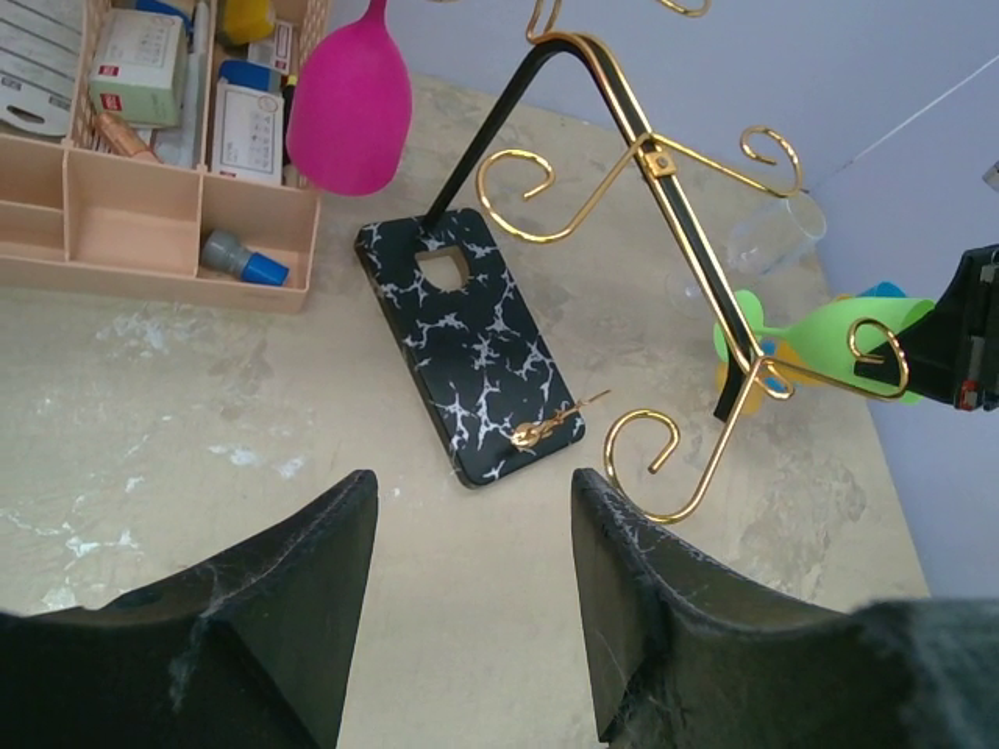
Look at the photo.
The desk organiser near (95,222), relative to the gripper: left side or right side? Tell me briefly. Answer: Left, judging by the image.
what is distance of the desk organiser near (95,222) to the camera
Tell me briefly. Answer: Around 448 mm.
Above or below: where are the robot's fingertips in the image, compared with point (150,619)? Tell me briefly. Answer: In the image, the robot's fingertips are above point (150,619).
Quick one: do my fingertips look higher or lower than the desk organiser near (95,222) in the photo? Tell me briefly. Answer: The fingertips are lower in the photo.
